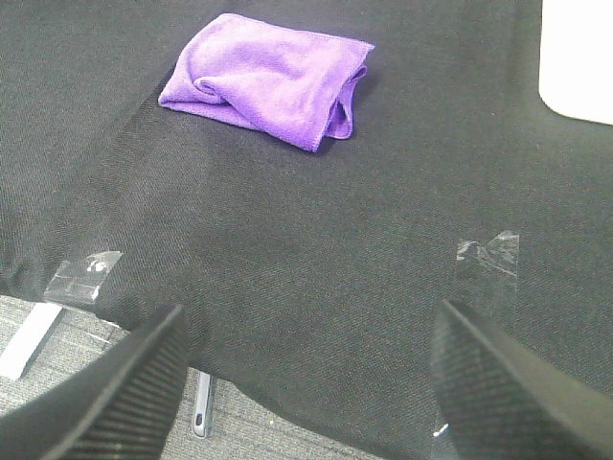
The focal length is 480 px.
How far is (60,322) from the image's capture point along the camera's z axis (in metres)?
1.04

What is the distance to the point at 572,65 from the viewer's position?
18.67 inches

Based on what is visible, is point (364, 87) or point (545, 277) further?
point (364, 87)

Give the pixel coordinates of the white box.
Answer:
(579, 57)

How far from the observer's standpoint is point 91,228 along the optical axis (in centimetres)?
39.3

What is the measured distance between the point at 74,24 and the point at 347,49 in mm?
318

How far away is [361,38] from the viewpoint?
520 mm

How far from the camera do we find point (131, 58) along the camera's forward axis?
511mm

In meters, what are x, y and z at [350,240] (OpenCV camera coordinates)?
(0.034, 0.021, 0.380)

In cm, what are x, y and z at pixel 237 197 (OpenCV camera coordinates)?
(-5.9, -1.3, 40.6)

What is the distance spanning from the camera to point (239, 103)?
45.4cm

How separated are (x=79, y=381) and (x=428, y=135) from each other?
40.0 centimetres

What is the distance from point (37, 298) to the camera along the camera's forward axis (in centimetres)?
36.6

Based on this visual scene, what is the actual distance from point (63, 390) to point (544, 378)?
8.0 centimetres

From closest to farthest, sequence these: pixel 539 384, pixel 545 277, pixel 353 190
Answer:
1. pixel 539 384
2. pixel 545 277
3. pixel 353 190

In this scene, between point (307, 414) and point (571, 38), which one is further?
point (571, 38)

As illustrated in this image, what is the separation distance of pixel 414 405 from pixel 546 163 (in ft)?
0.79

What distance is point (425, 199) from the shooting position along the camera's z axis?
1.313 feet

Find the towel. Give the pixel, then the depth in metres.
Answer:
(269, 80), 0.468 metres
